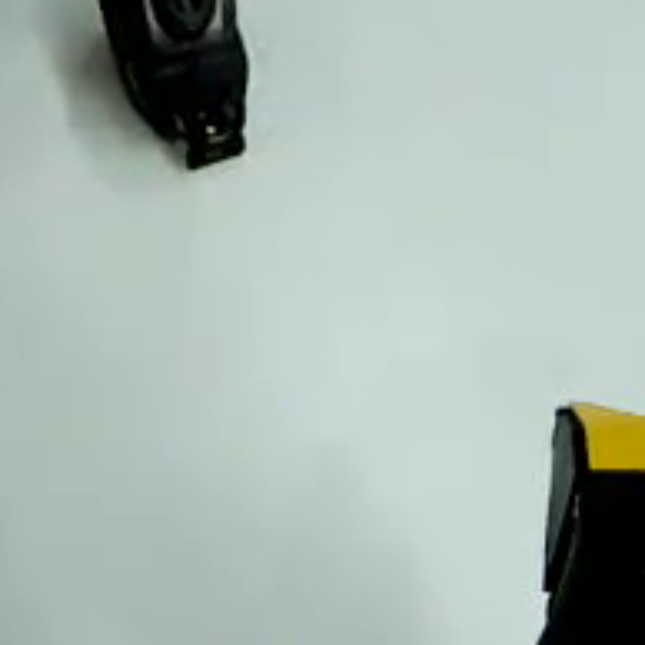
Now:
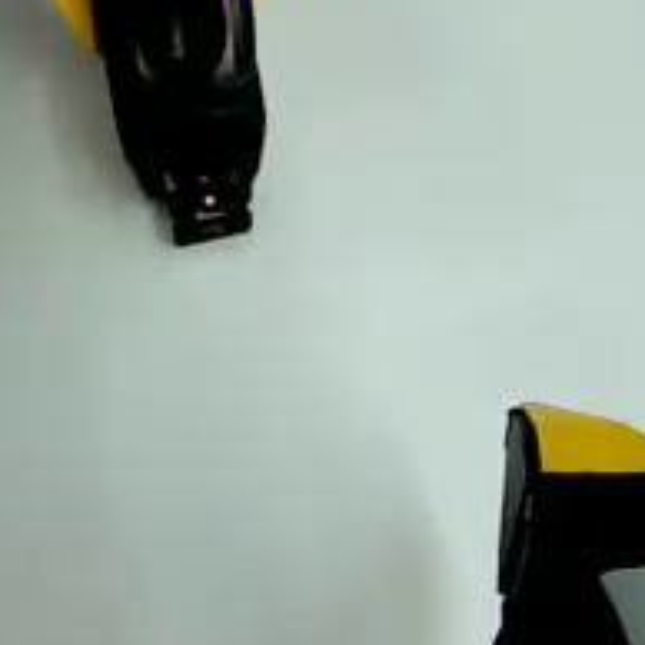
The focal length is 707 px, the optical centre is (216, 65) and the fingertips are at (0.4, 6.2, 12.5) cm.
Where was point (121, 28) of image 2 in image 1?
[137, 2]
